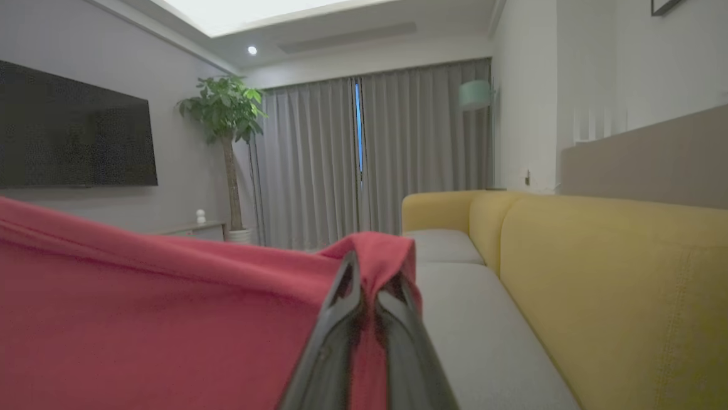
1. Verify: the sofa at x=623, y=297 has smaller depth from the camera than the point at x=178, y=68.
yes
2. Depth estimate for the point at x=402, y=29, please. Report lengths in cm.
about 331.8 cm
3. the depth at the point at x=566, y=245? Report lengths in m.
about 0.702 m
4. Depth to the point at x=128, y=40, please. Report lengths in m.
about 2.547 m
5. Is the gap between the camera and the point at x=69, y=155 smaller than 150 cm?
no
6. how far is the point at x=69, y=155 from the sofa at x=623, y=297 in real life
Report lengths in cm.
about 278.4 cm
